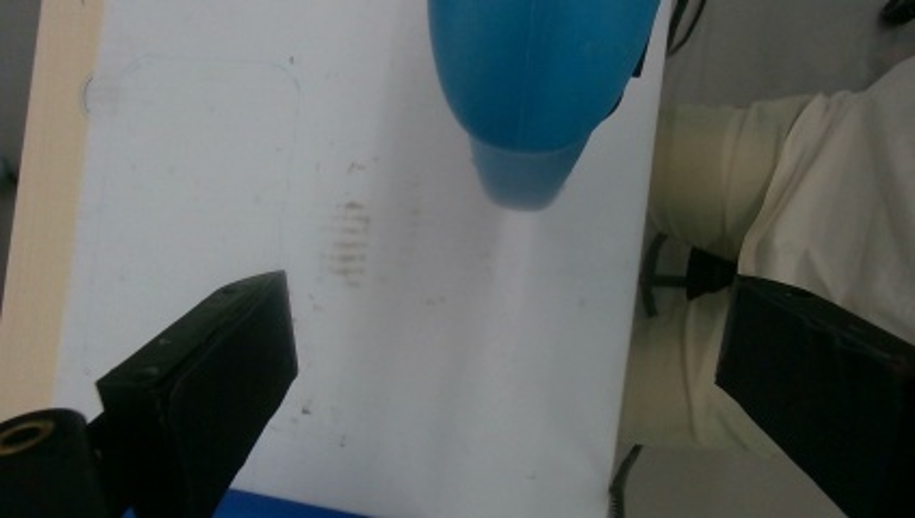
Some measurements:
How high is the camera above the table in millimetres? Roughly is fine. 388
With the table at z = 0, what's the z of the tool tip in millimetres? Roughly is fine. 274
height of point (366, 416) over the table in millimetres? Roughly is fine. 0
